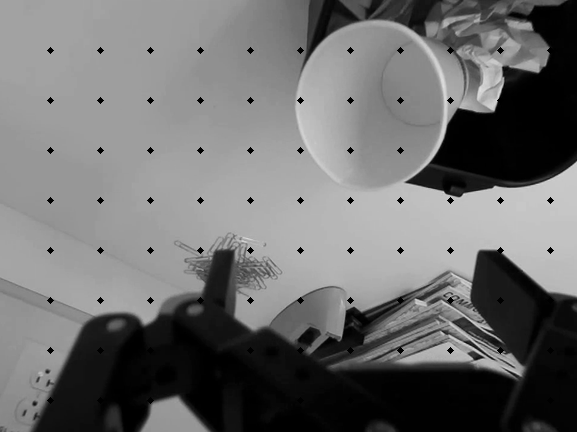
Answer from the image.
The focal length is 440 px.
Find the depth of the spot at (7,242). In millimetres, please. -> Around 550 millimeters
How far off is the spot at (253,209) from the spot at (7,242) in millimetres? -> Around 318 millimeters
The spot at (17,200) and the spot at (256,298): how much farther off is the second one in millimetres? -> Around 154 millimeters
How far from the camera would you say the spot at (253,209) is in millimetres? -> Around 565 millimeters
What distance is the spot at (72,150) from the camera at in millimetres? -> Around 500 millimeters
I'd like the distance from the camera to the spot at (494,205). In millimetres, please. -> Around 549 millimeters
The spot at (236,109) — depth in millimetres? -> Around 458 millimeters
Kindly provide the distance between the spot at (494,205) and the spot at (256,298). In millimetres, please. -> Around 376 millimeters
